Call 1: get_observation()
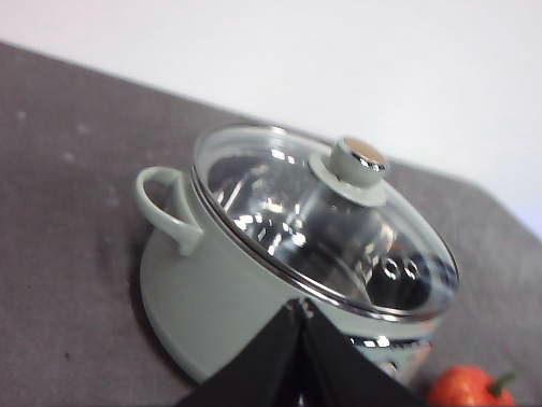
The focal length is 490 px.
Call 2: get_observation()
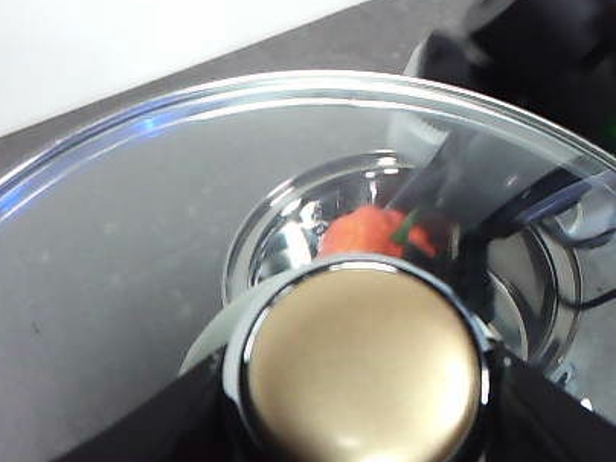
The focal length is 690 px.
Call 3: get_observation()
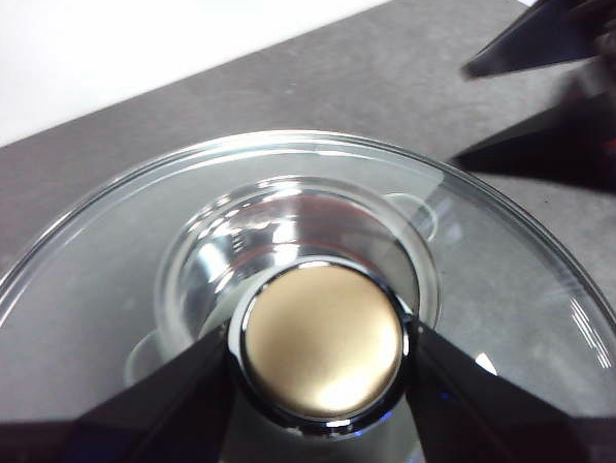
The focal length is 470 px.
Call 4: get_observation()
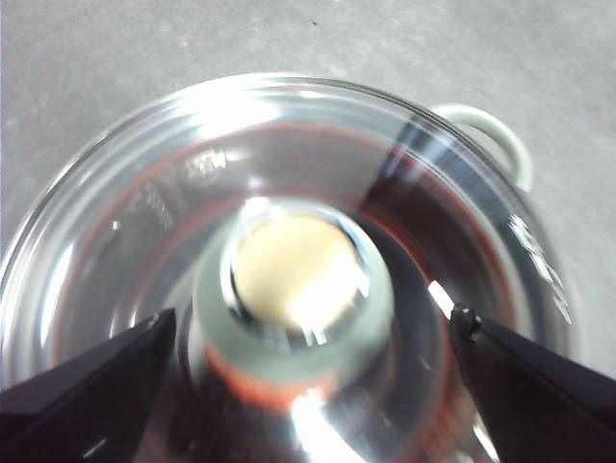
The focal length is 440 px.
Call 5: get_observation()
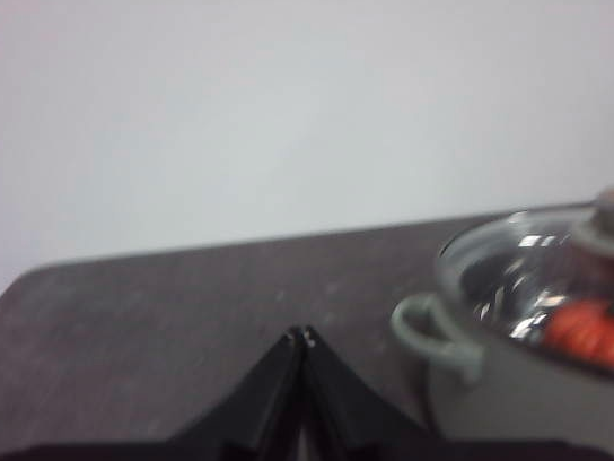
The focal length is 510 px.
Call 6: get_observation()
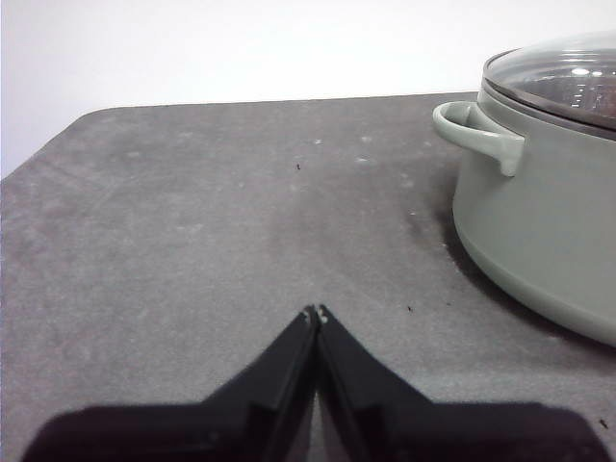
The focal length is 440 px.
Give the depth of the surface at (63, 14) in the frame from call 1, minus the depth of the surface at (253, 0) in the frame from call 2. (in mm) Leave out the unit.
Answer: -150
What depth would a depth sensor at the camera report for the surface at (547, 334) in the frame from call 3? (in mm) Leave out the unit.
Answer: 512
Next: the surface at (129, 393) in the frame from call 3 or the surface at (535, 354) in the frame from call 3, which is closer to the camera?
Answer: surface at (129, 393) in the frame from call 3
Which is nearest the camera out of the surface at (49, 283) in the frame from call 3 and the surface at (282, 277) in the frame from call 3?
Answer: surface at (282, 277) in the frame from call 3
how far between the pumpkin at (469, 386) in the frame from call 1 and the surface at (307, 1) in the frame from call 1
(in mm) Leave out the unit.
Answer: 627
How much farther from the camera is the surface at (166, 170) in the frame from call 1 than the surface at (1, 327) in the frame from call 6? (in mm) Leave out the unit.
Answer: 66
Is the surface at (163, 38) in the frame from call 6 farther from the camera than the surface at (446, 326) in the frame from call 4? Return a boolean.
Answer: true
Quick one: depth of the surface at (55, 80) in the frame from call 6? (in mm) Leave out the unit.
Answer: 706
